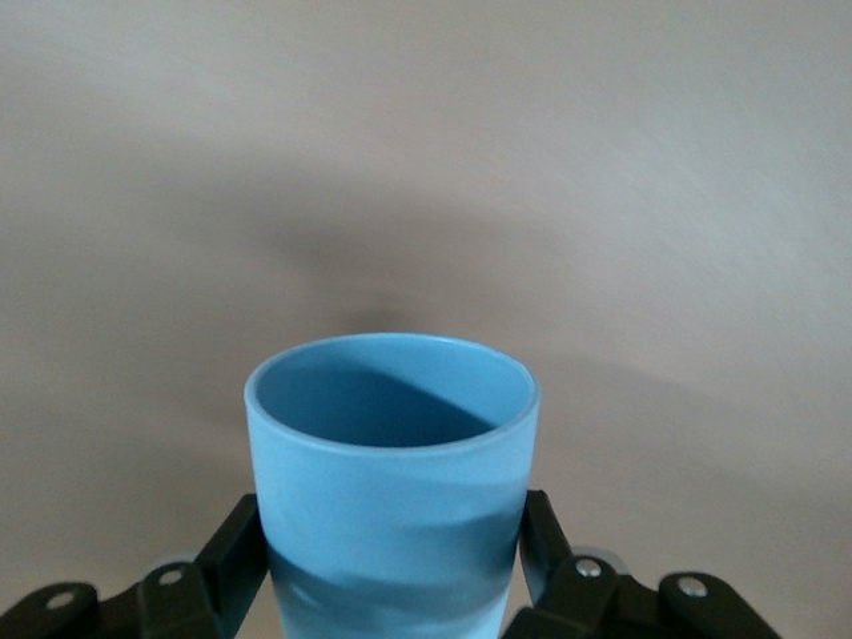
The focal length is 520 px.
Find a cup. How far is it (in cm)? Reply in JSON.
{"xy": [427, 513], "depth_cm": 11.3}
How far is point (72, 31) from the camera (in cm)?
25.6
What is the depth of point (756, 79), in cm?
21.3
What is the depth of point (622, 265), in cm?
23.7
